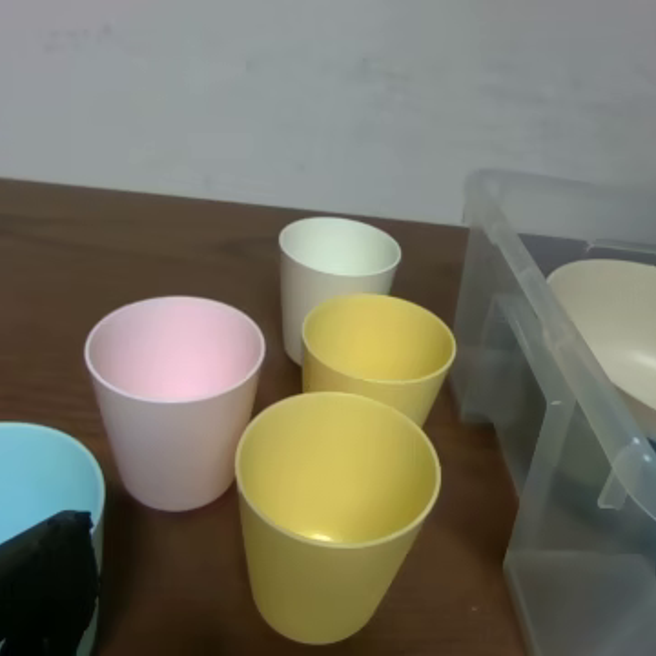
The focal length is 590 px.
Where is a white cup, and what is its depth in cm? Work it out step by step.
Pixel: (339, 254)
Edge pixels: (281, 291), (388, 287)
Apparent span = √((388 − 281)² + (291 − 287)²) = 107 px
Actual span ≈ 6.6 cm
Depth = focal length × actual span / apparent span = 590 × 6.6 / 107 = 36.4 cm
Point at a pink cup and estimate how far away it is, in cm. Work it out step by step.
Pixel: (174, 352)
Edge pixels: (175, 297), (175, 509)
Apparent span = 509 − 297 = 212 px
Actual span ≈ 10.0 cm
Depth = focal length × actual span / apparent span = 590 × 10.0 / 212 = 27.8 cm
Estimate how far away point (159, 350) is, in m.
0.290
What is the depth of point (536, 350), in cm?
23.4
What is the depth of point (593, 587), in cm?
21.2
